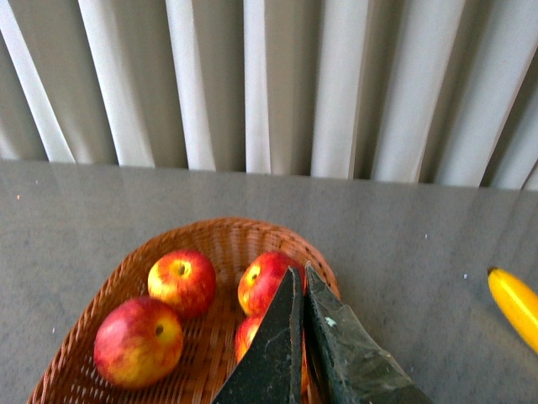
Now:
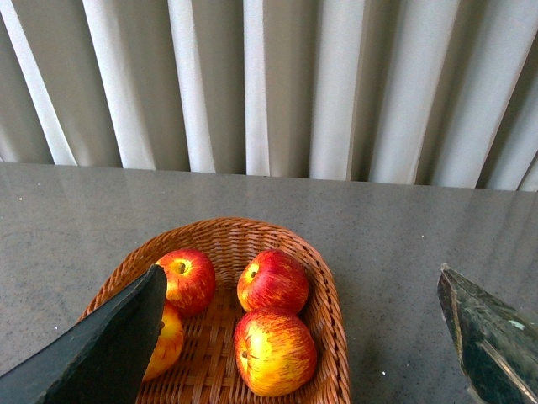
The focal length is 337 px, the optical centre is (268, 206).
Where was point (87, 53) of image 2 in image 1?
[85, 49]
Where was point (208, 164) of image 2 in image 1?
[207, 161]
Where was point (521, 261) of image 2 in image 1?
[526, 262]
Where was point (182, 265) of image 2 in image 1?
[182, 266]
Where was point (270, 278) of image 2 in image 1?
[272, 280]
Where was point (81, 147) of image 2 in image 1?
[80, 144]
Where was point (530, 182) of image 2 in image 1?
[534, 181]
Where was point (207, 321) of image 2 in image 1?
[207, 323]
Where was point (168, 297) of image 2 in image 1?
[167, 300]
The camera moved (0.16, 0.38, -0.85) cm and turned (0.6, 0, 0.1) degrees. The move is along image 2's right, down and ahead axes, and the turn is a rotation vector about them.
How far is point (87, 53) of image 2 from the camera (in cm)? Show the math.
In image 1: (85, 49)
Lens distortion: small
With the camera's turn undone = (85, 49) rotated by (-0.6, 0, -0.1) degrees = (86, 54)
Shift in x = 86 − 87 = -1 px, too small to triangulate
Depth by eye ≈ 62.3 cm
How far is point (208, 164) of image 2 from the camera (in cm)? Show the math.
In image 1: (207, 161)
Lens distortion: small
With the camera's turn undone = (207, 161) rotated by (-0.6, 0, -0.1) degrees = (207, 165)
Shift in x = 207 − 208 = -1 px, too small to triangulate
Depth by eye ≈ 69.0 cm
